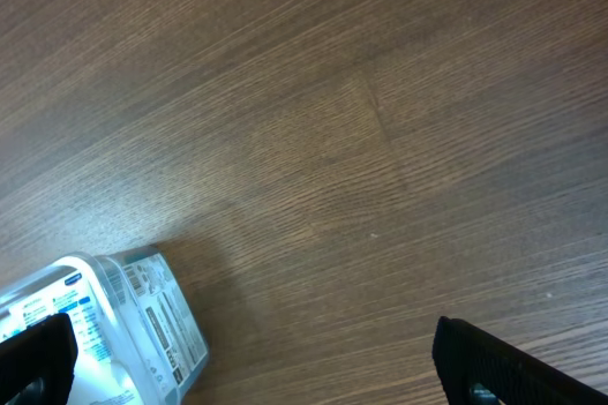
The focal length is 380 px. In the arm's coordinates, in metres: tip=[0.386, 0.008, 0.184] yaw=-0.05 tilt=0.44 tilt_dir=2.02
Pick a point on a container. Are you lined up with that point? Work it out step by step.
Container: at (143, 349)
Going straight down, the gripper lands at: (322, 232)
Error right in the image ≈ -0.106 m
Error up in the image ≈ -0.069 m
Image right, in the arm's axes = (cos(yaw), sin(yaw)) = (cos(-0.05), sin(-0.05)) = (0.999, -0.050)
Image up, in the arm's axes = (-sin(yaw), cos(yaw)) = (0.050, 0.999)
Move = error right × image right + error up × image up = -0.106 × (0.999, -0.050) + (-0.069) × (0.050, 0.999) = (-0.109, -0.064) m
Goal = tip + move = (0.386, 0.008) + (-0.109, -0.064) = (0.277, -0.056) m
Distance to move = √((-0.109)² + (-0.064)²) = 0.126 m
Lined up (within 0.02 m)? 0.126 ≥ 0.02, so no
